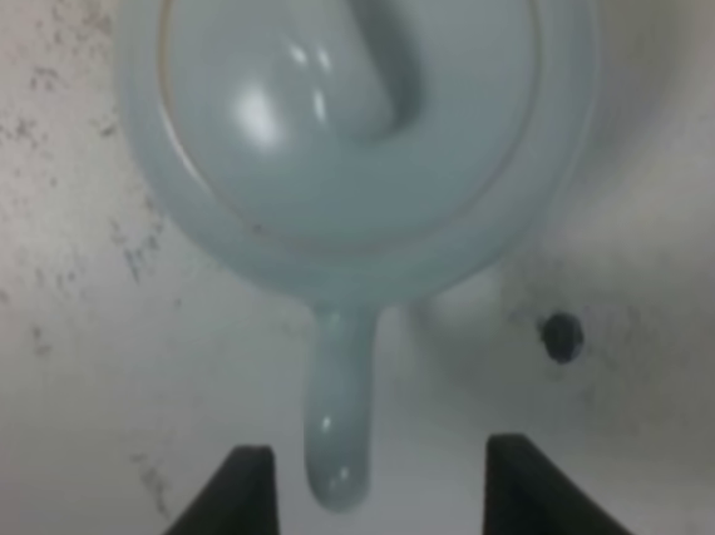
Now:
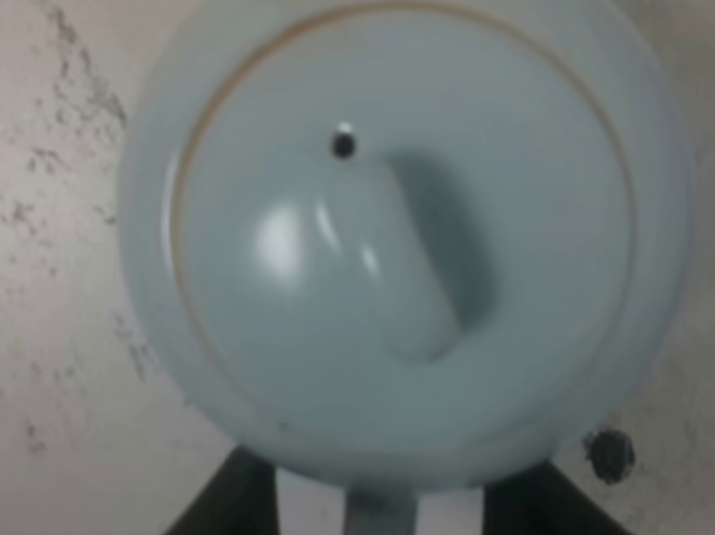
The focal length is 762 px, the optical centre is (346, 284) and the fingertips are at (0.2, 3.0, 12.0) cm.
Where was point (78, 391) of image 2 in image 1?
[79, 294]
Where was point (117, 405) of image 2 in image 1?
[115, 306]
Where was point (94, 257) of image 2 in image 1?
[91, 167]
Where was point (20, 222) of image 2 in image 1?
[24, 137]
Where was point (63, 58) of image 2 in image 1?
out of view
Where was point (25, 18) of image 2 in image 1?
out of view
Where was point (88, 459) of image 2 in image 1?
[89, 358]
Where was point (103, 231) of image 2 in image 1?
[99, 143]
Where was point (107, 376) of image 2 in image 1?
[105, 279]
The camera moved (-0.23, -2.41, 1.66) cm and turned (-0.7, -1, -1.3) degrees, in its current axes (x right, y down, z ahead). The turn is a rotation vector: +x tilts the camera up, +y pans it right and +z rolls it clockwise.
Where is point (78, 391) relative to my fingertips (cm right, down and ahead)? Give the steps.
Same point in image 1: (79, 294)
Lens distortion: small
With the camera's turn undone = (79, 294) rotated by (0.7, 1, 1.3) degrees = (94, 279)
Parallax in y = 279 − 391 = -112 px
Pixels from centre = 279 − 284 = -5 px
Depth = (focal length × move down − pixels from centre × move ahead) ÷ parallax = (762 × (-2.41) − (-5) × 1.66) ÷ (-112) = (-1836.42 − (-8.3)) ÷ (-112) = -1828.12 ÷ (-112) = 16.3 cm
Right of the camera = (x − centre x) × depth ÷ focal length = (78 − 346) × 16.3 ÷ 762 = -5.7 cm
Down from the camera = (y − centre y) × depth ÷ focal length = (391 − 284) × 16.3 ÷ 762 = 2.3 cm
From the fingertips = (right, down, depth) − fingertips = (-5.7, 2.3, 16.3) − (0.2, 3.0, 12.0) = (-5.9, -0.7, 4.3) cm
Between the fingers? no
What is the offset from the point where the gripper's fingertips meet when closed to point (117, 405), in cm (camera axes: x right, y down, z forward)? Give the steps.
Same point in image 1: (115, 306)
Lens distortion: small
With the camera's turn undone = (115, 306) rotated by (0.7, 1, 1.3) degrees = (129, 292)
Parallax in y = 292 − 405 = -113 px
Pixels from centre = 292 − 284 = 8 px
Depth = (focal length × move down − pixels from centre × move ahead) ÷ parallax = (762 × (-2.41) − 8 × 1.66) ÷ (-113) = (-1836.42 − 13.28) ÷ (-113) = -1849.7 ÷ (-113) = 16.4 cm
Right of the camera = (x − centre x) × depth ÷ focal length = (117 − 346) × 16.4 ÷ 762 = -4.9 cm
Down from the camera = (y − centre y) × depth ÷ focal length = (405 − 284) × 16.4 ÷ 762 = 2.6 cm
From the fingertips = (right, down, depth) − fingertips = (-4.9, 2.6, 16.4) − (0.2, 3.0, 12.0) = (-5.1, -0.4, 4.4) cm
Between the fingers? no
